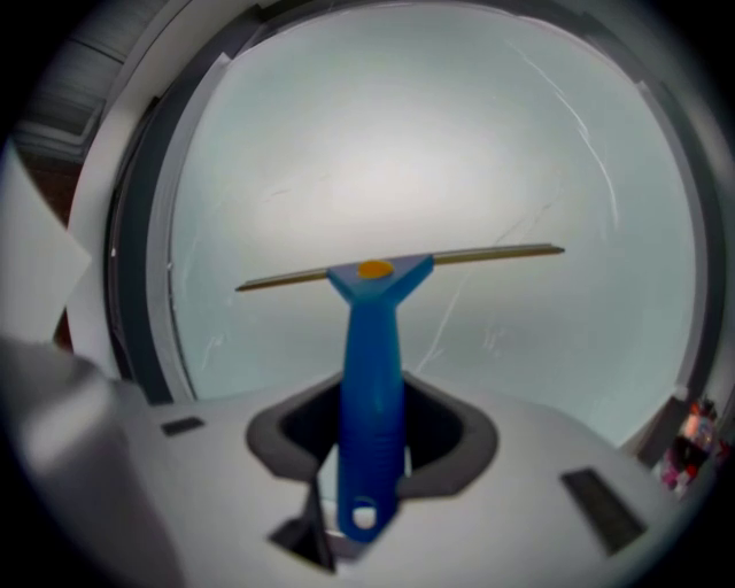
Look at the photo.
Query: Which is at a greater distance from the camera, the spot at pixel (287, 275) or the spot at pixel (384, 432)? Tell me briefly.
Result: The spot at pixel (287, 275).
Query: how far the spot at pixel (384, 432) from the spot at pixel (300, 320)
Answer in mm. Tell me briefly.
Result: Close to 151 mm.
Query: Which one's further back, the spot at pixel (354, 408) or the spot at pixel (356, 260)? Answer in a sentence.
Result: The farther one is the spot at pixel (356, 260).
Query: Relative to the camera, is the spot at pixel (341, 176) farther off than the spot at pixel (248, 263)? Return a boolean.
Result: False
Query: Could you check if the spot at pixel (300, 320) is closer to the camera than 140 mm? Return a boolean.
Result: False
